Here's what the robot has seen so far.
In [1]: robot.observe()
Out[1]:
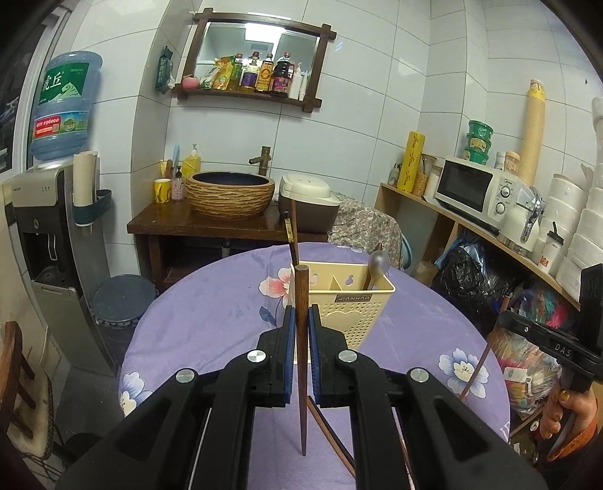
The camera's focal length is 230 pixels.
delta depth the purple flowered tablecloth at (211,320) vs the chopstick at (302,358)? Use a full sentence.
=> In this image, the purple flowered tablecloth at (211,320) is behind the chopstick at (302,358) by roughly 25.4 cm.
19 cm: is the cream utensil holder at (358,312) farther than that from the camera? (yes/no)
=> Yes
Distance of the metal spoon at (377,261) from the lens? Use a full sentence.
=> The distance from the camera to the metal spoon at (377,261) is 33.5 cm.
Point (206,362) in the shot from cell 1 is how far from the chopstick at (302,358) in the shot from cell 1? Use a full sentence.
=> The chopstick at (302,358) in the shot from cell 1 and point (206,362) in the shot from cell 1 are 25.0 cm apart.
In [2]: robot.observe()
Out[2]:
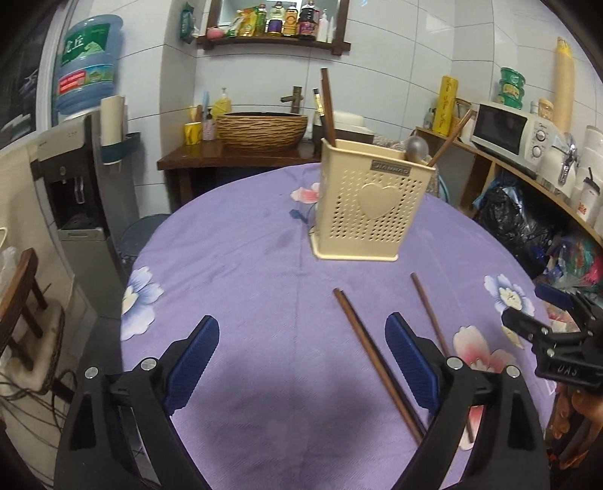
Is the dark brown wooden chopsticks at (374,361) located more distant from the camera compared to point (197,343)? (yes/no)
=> Yes
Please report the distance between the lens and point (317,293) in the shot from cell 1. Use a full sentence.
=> From the lens, point (317,293) in the shot from cell 1 is about 27.2 cm away.
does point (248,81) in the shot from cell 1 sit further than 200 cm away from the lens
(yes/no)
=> No
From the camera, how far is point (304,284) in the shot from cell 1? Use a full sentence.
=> As far as I can tell, point (304,284) in the shot from cell 1 is 11.3 cm from the camera.
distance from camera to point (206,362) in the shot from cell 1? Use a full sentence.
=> The distance between the lens and point (206,362) in the shot from cell 1 is 30.5 cm.
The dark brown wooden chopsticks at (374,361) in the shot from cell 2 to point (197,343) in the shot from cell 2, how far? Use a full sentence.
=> The dark brown wooden chopsticks at (374,361) in the shot from cell 2 and point (197,343) in the shot from cell 2 sit about 17.8 cm from each other.
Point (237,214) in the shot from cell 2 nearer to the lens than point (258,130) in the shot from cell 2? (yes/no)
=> Yes
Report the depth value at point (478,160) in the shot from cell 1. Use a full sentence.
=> The distance from the camera to point (478,160) in the shot from cell 1 is 82.3 cm.
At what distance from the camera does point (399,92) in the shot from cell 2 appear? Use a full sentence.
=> Point (399,92) in the shot from cell 2 appears at a camera distance of 100.5 cm.
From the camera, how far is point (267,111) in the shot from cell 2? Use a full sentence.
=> Point (267,111) in the shot from cell 2 lies at roughly 104.0 cm from the camera.
